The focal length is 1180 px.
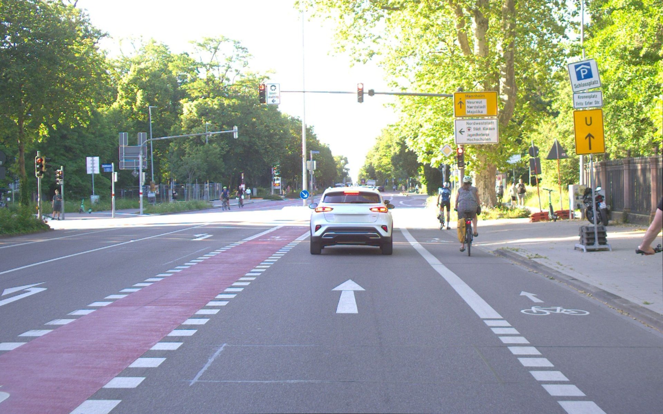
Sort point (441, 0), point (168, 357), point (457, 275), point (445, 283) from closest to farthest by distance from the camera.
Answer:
point (168, 357) < point (445, 283) < point (457, 275) < point (441, 0)

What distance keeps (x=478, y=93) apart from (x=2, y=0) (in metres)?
19.6

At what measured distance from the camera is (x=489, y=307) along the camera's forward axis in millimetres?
14383

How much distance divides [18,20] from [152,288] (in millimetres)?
25834

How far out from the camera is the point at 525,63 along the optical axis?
51.6m

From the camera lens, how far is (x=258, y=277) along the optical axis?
1894 cm

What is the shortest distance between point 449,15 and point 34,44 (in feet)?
71.9

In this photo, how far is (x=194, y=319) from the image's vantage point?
13.1 meters

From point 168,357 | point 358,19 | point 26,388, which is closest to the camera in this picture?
point 26,388

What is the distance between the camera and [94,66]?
4729cm

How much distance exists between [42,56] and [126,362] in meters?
33.1

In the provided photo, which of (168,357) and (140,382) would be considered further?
(168,357)

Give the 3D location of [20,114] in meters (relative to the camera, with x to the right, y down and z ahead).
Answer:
(-11.99, -3.43, 45.98)

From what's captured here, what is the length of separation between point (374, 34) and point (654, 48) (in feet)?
65.7

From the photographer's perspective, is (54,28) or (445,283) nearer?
(445,283)

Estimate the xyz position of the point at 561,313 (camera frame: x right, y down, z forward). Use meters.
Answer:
(2.70, 1.28, 13.78)

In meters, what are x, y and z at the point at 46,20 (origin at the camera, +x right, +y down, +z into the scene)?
(-9.65, -6.18, 40.43)

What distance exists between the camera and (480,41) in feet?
177

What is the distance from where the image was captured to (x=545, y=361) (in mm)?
10102

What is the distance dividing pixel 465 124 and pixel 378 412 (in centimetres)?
4150

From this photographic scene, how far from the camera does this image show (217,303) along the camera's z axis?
14.8 m

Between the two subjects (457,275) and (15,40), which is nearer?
(457,275)

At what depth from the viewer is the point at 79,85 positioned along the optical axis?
4664 centimetres
